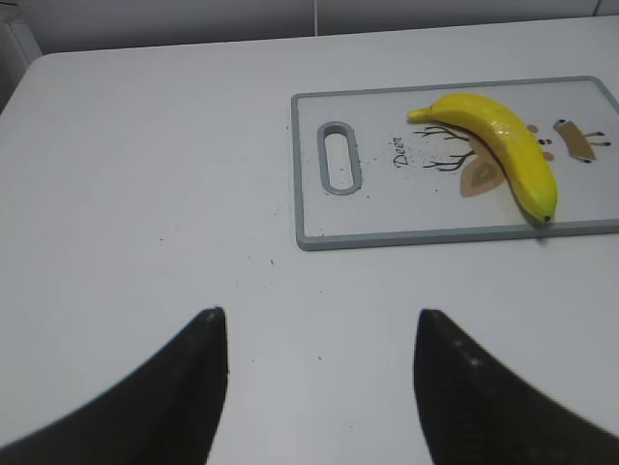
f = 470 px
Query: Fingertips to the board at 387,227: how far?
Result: 313mm
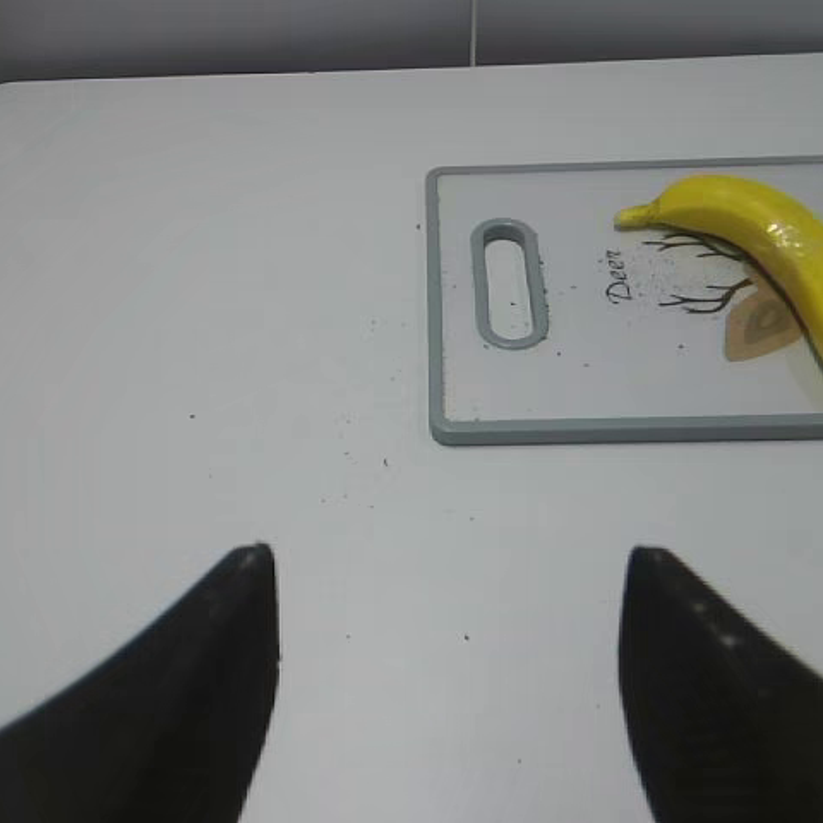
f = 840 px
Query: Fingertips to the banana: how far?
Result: 397mm
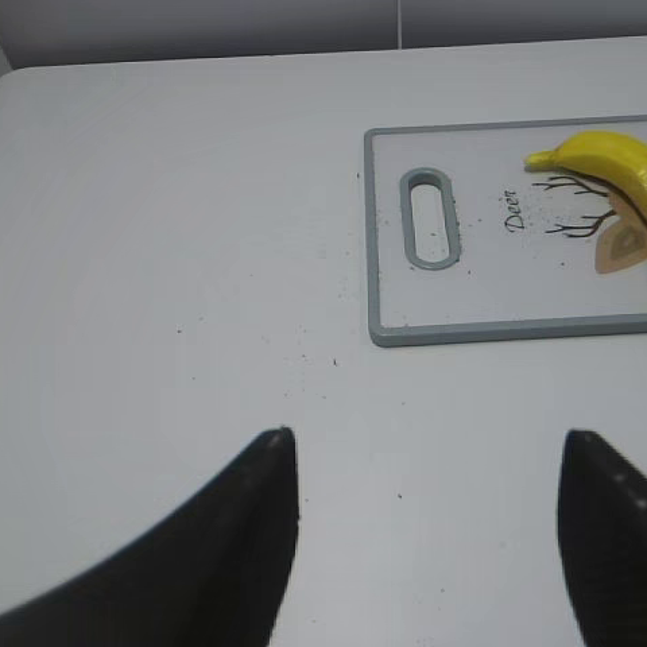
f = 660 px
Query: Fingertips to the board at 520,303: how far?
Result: 322mm
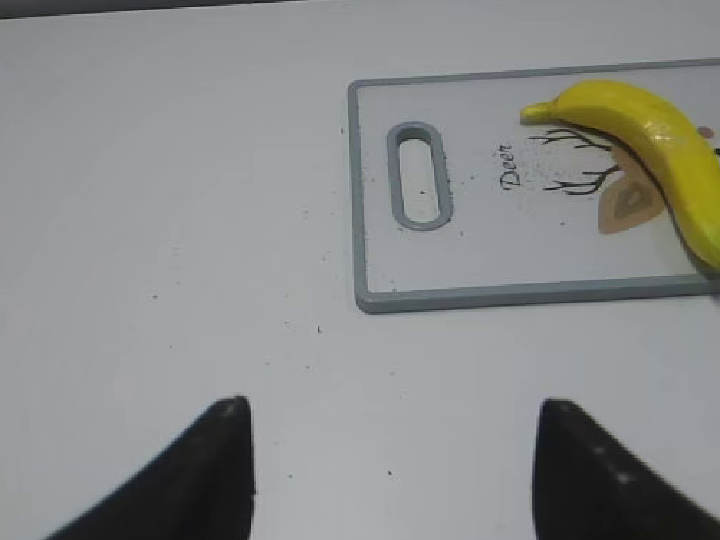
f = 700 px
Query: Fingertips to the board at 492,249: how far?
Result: 330mm
